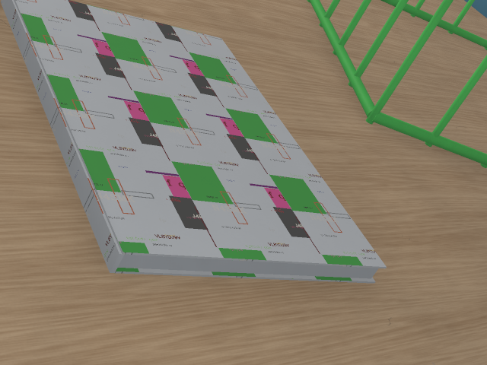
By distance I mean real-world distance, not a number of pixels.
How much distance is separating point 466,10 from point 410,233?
1.524 feet

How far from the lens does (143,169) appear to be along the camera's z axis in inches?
13.36

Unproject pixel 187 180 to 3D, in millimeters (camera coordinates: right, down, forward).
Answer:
(-24, -1, 349)

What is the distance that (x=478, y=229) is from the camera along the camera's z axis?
47.7cm

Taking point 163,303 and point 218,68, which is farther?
point 218,68

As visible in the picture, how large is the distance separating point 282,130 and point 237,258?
0.428 ft

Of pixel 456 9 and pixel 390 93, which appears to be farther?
pixel 456 9

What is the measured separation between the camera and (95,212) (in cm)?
30.8

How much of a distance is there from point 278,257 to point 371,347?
5.3cm

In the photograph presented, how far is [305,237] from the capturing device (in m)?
0.356

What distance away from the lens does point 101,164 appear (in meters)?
0.328

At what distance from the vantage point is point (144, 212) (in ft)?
1.033

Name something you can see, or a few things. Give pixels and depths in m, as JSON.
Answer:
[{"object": "book", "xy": [180, 152], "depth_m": 0.365}]

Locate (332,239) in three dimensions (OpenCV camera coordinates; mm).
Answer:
(40, 26, 366)

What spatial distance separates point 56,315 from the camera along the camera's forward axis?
0.870 ft

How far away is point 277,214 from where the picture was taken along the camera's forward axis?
361mm

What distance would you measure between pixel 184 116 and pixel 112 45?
0.202 ft

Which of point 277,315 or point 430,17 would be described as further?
point 430,17
